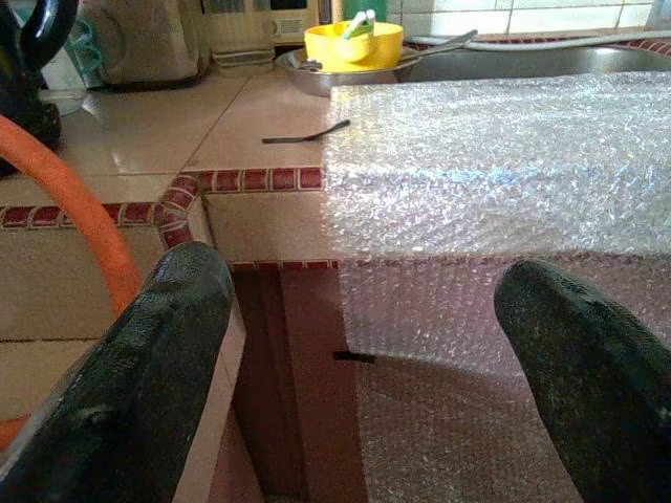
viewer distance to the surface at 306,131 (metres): 0.382
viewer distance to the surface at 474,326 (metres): 0.383
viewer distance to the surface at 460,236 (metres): 0.300
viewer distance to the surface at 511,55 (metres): 0.709
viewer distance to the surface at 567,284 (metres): 0.086
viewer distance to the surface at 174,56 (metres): 0.512
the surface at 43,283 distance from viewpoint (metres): 0.305
